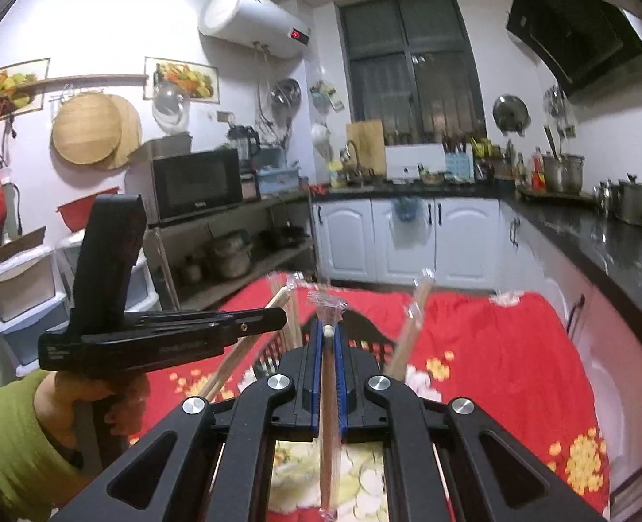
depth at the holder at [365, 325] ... 31 centimetres
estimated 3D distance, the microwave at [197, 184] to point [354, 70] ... 198 centimetres
